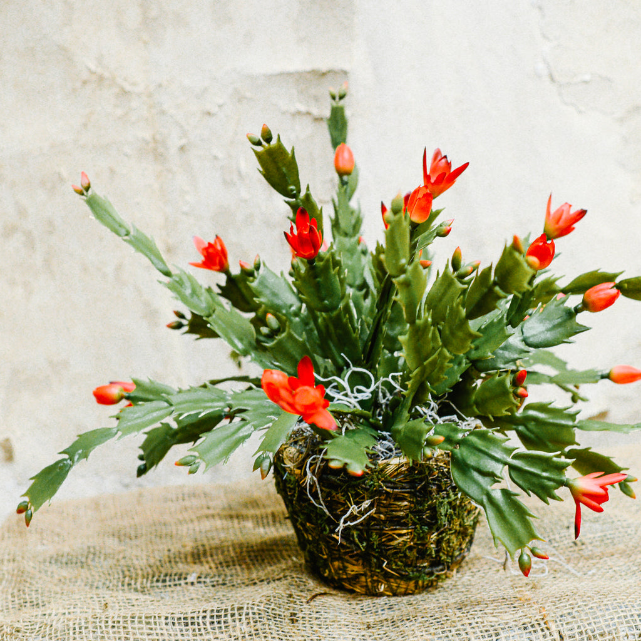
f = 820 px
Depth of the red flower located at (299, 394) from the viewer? 0.512 metres.
